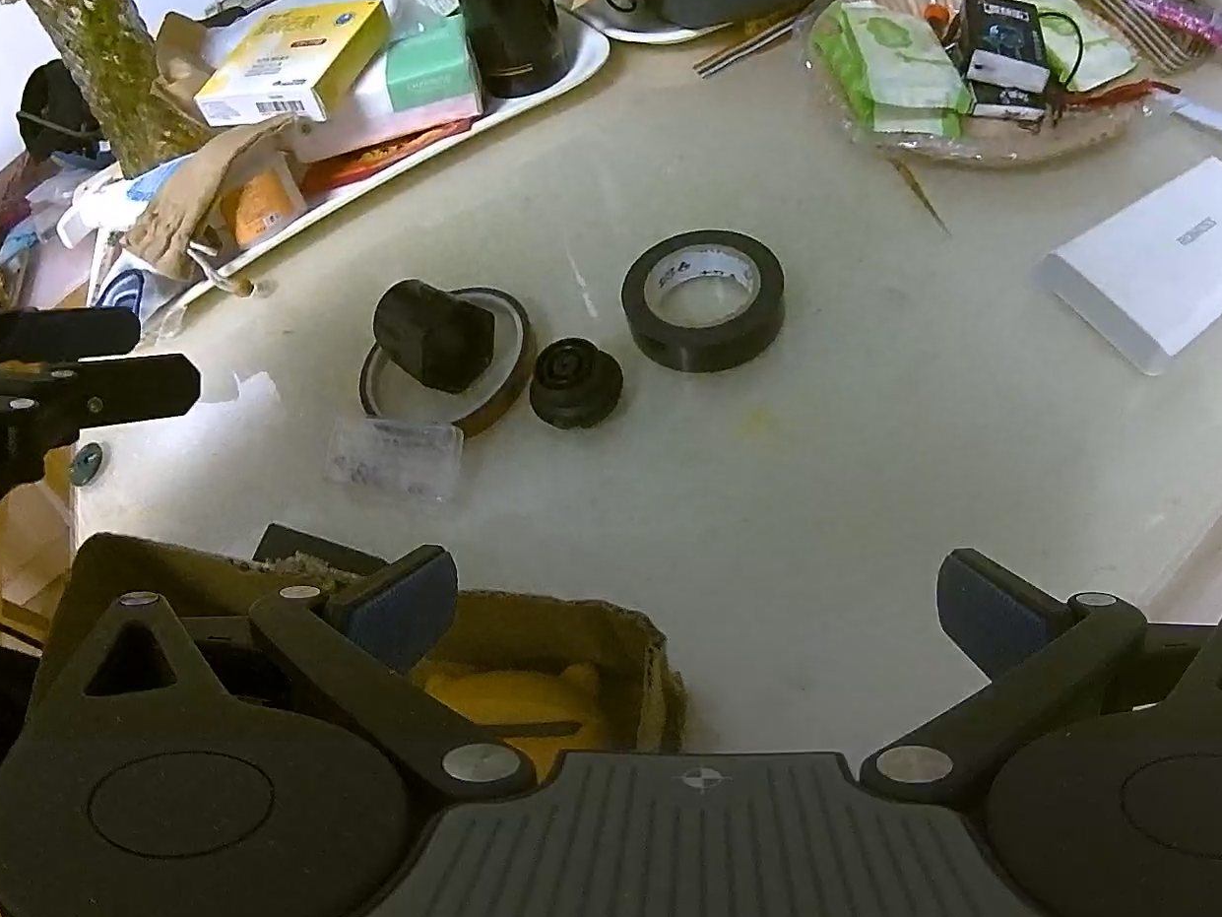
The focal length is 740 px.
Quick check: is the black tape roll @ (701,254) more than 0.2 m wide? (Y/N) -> N
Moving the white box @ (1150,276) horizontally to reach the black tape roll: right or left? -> Left
